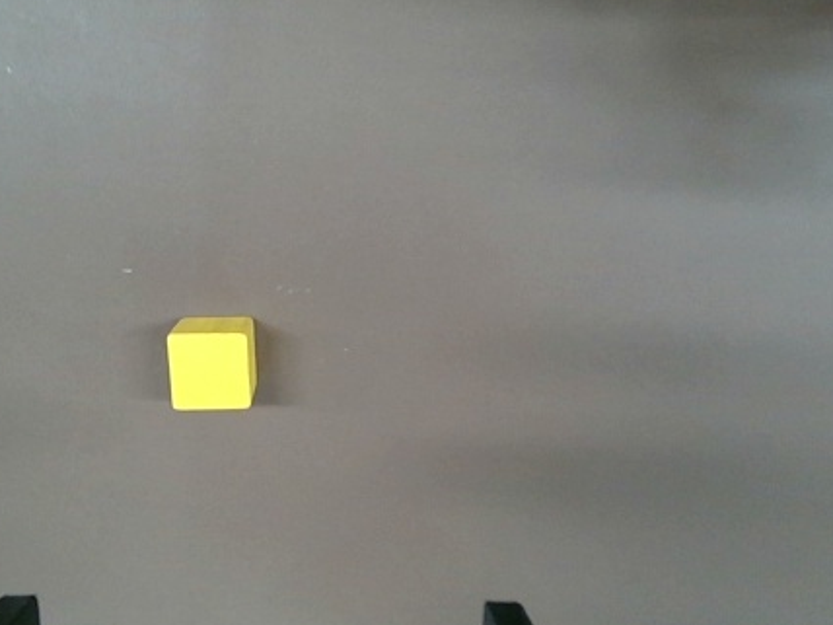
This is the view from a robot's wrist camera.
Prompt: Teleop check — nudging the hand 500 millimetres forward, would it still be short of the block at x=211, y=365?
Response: no

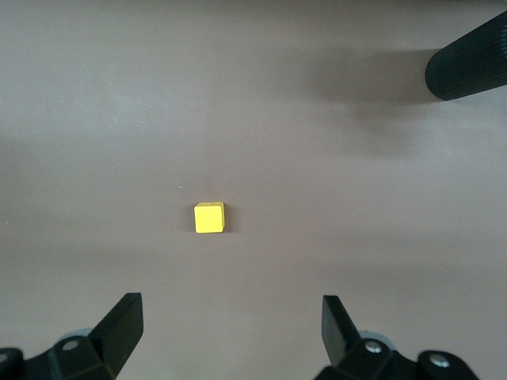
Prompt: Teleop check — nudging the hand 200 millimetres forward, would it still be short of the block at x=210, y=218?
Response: yes

